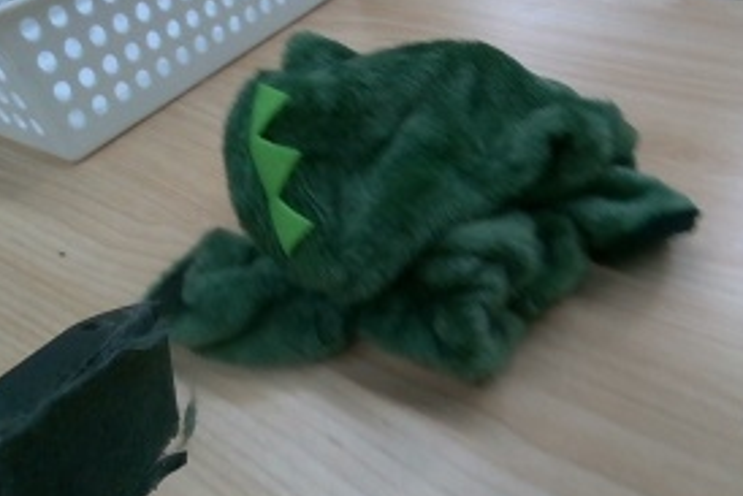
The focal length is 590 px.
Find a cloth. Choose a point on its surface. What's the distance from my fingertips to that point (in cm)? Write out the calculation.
Where the fingertips would meet: at (460, 321), depth ≈ 11.2 cm
Cloth: at (437, 182), depth ≈ 17.9 cm
Forward = object depth − fingertip depth = 17.9 − 11.2 = 6.7 cm
Right of the fingertips ≈ -0.2 cm
Down from the fingertips ≈ -3.8 cm
Distance = √(forward² + right² + down²) = √(6.7² + (-0.2)² + (-3.8)²) = 7.7 cm
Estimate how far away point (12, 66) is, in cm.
26.7
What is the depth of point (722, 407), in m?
0.186
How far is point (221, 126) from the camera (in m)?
0.328
